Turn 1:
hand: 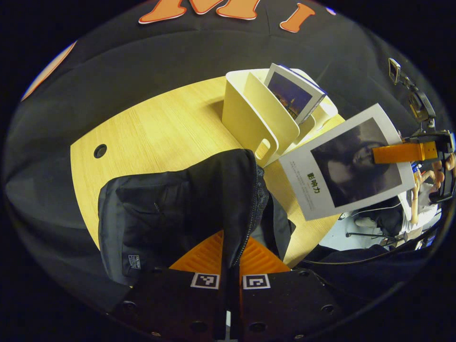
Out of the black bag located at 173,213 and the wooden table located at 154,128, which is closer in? the black bag
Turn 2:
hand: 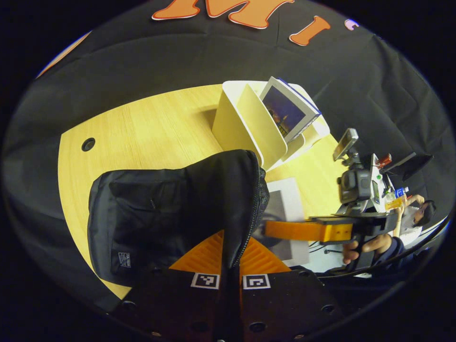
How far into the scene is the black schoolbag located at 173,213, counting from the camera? 10.8 inches
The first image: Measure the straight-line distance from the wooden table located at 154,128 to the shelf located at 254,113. 12.4 inches
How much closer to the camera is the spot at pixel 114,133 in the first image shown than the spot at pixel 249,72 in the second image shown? 6.9 inches
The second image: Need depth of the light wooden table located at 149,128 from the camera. 16.5 inches
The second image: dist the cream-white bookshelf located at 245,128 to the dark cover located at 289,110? 5.3 inches
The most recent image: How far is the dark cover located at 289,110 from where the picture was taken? 12.9 inches
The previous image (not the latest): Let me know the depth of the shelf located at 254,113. 12.0 inches
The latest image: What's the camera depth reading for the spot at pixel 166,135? 16.8 inches
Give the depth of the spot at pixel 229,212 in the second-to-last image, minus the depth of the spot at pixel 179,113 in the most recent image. -13.9 inches
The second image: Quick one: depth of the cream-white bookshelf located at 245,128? 12.3 inches
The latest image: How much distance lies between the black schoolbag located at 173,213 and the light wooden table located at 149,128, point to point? 12.5 inches
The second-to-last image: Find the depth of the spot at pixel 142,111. 17.5 inches
